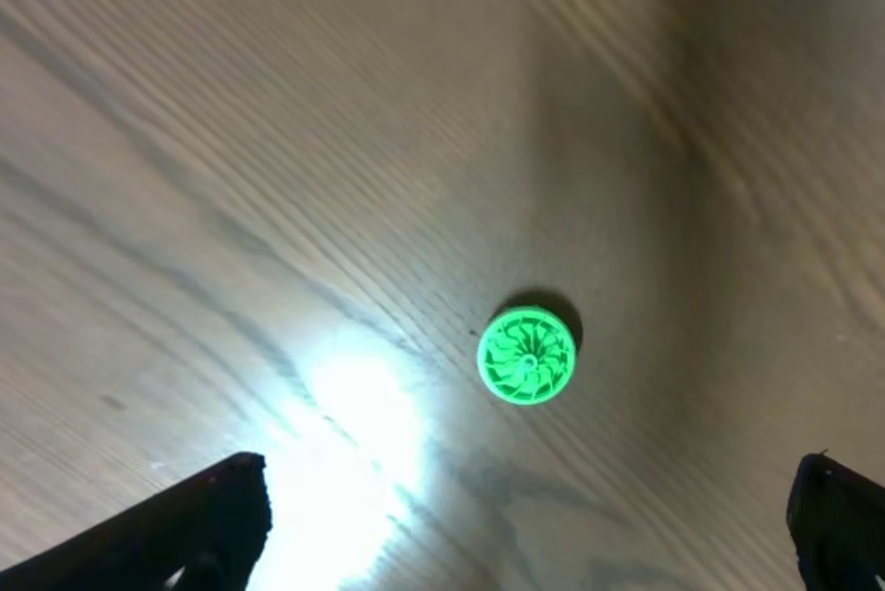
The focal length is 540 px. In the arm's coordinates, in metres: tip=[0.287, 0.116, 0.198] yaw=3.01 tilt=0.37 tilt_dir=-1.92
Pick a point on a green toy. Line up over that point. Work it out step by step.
Green toy: pixel (526, 352)
Spot straight below the gripper: (489, 323)
Error right in the picture ≈ 0.019 m
Error up in the picture ≈ -0.015 m
Picture right, in the arm's axes = (cos(yaw), sin(yaw)) = (cos(3.01), sin(3.01)) = (-0.991, 0.131)
Picture up, in the arm's axes = (-sin(yaw), cos(yaw)) = (-0.131, -0.991)
Move = error right × picture right + error up × picture up = 0.019 × (-0.991, 0.131) + (-0.015) × (-0.131, -0.991) = (-0.017, 0.017) m
Target = tip + move = (0.287, 0.116) + (-0.017, 0.017) = (0.270, 0.133) m
Length of the move = √((-0.017)² + 0.017²) = 0.024 m
Already lined up (within 0.02 m)? 0.024 ≥ 0.02, so no
